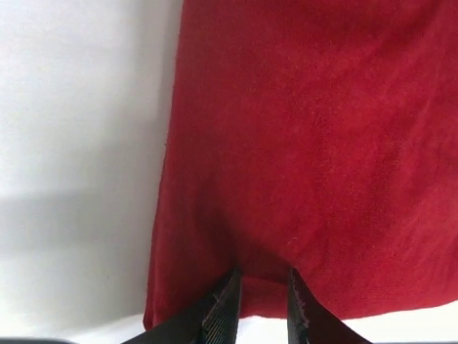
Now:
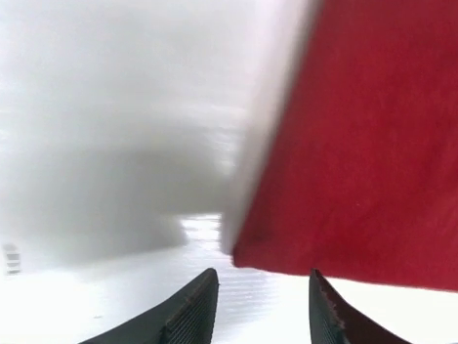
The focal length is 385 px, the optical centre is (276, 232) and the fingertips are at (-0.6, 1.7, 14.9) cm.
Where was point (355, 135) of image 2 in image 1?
[280, 158]
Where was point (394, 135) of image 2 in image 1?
[330, 151]
